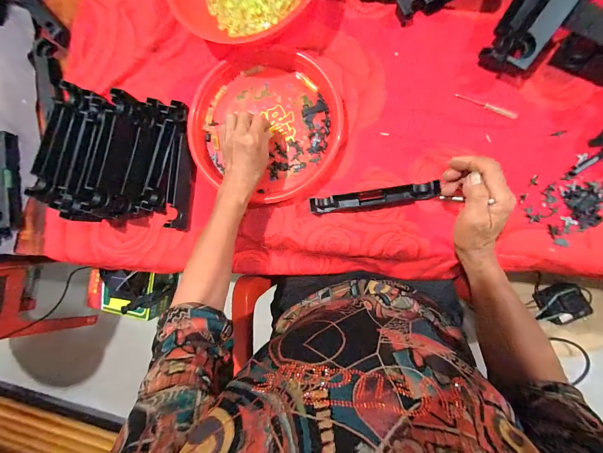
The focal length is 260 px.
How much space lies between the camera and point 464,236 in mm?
305

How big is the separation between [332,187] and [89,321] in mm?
1270

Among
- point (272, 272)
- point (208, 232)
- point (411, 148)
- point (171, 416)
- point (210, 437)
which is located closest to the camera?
point (210, 437)

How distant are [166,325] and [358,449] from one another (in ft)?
0.80

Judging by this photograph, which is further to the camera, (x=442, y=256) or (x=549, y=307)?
(x=549, y=307)

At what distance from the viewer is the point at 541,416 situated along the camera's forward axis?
0.25m

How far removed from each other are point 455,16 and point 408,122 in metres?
0.18

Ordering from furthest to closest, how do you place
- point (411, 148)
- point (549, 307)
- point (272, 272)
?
point (549, 307)
point (272, 272)
point (411, 148)

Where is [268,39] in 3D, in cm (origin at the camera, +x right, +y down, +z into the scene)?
(-5.5, -31.4, 44.1)

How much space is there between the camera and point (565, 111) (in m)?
0.37

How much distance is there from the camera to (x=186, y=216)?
458 millimetres

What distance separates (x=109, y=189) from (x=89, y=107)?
0.13 meters

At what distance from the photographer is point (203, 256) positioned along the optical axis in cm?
37.1

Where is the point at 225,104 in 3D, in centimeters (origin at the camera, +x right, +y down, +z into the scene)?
(-13.3, -21.3, 45.7)

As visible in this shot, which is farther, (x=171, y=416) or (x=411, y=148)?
(x=411, y=148)

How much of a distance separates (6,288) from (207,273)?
3.102 feet

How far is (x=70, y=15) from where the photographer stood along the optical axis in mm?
525

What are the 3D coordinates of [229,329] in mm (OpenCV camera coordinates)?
(-95, 137, 346)

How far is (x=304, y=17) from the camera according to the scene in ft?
1.41

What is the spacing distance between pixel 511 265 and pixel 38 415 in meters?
1.98

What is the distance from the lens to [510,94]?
1.290 feet

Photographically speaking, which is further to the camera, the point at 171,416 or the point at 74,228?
the point at 74,228

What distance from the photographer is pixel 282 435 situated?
7.39 inches
